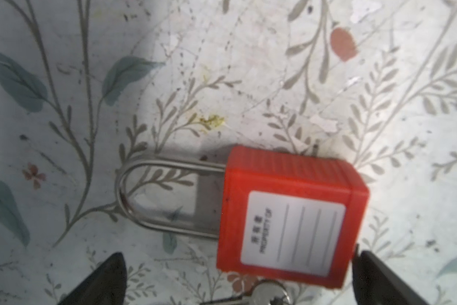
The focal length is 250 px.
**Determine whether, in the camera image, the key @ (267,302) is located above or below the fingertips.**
The key @ (267,302) appears below the fingertips in the camera image.

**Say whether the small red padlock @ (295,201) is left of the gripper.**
no

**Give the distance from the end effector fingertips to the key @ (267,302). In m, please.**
The key @ (267,302) is 0.04 metres away.

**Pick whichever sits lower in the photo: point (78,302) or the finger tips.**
In the photo, point (78,302) appears lower than the finger tips.

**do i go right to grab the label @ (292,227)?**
yes

